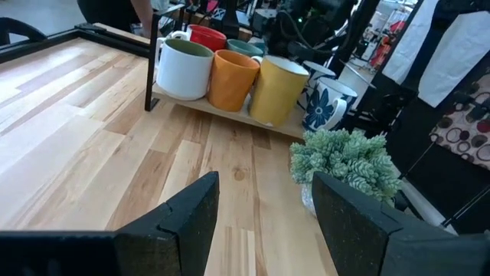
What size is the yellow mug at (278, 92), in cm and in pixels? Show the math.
True size ≈ 13.6 cm
Edges: (277, 126), (281, 58)
Apparent size = √((281 − 277)² + (126 − 58)²) = 68 px
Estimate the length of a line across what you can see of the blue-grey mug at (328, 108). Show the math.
True size ≈ 7.7 cm
Edges: (309, 100), (344, 115)
Apparent size = √((344 − 309)² + (115 − 100)²) = 38 px
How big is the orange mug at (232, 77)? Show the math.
True size ≈ 12.2 cm
Edges: (223, 110), (239, 53)
Apparent size = √((239 − 223)² + (110 − 53)²) = 59 px
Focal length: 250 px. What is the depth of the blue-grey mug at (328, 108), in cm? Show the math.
Distance from the camera = focal length × true size ÷ apparent size = 250 × 7.7 ÷ 38 = 50.7 cm
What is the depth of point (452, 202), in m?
2.051
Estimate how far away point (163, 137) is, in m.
0.440
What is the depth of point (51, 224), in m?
0.259
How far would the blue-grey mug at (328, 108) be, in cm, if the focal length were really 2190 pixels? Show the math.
Distance from the camera = focal length × true size ÷ apparent size = 2190 × 7.7 ÷ 38 = 443.8 cm
